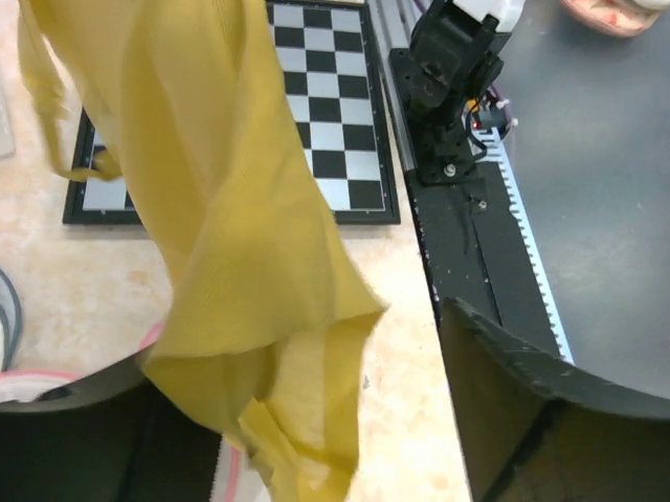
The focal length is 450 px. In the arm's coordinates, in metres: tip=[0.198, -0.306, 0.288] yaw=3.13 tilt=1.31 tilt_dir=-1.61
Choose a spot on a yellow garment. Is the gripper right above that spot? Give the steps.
Yellow garment: at (169, 60)
Spot straight below the gripper: (309, 404)
Gap right in the image ≈ -0.038 m
Gap up in the image ≈ 0.016 m
Image right, in the arm's axes = (cos(yaw), sin(yaw)) = (cos(3.13), sin(3.13)) = (-1.000, 0.012)
Image up, in the arm's axes = (-sin(yaw), cos(yaw)) = (-0.012, -1.000)
Move = gap right · image right + gap up · image up = -0.038 · (-1.000, 0.012) + 0.016 · (-0.012, -1.000) = (0.038, -0.016) m
Goal = tip + move = (0.198, -0.306) + (0.038, -0.016) = (0.236, -0.322) m
Length of the move = √(0.038² + (-0.016)²) = 0.041 m
Lined up (within 0.02 m)? 0.041 ≥ 0.02, so no
